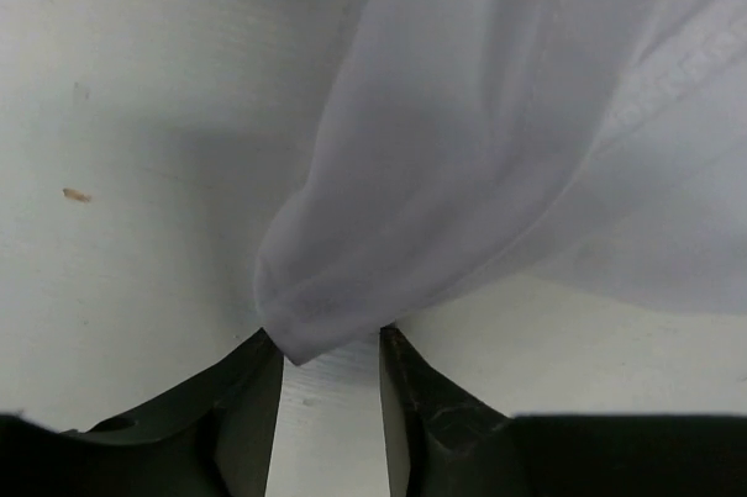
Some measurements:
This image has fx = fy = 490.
To reach the cloth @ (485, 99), the hand has to go right.
The approach depth from the fingertips to the cloth is about 0.5 centimetres.
